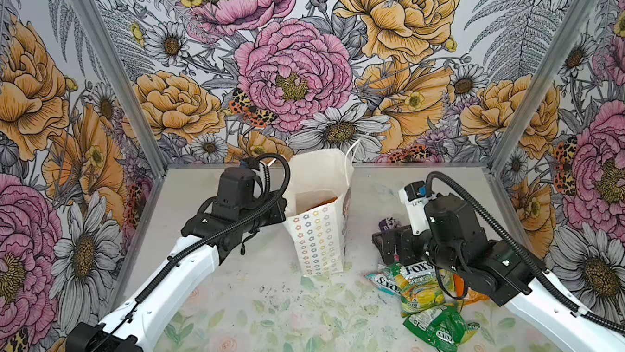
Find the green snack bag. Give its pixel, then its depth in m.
(443, 328), 0.834 m
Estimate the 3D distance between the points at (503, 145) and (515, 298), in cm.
85.7
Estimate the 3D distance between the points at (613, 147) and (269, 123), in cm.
90.0
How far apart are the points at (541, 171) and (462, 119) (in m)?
0.278
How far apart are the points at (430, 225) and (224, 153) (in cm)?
87.3
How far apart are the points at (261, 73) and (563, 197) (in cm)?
89.7
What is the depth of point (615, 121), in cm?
79.0
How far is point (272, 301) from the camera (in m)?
0.922
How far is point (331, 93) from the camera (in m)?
1.060
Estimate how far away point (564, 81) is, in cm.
94.6
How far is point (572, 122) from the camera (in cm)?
91.9
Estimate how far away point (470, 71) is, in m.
1.007
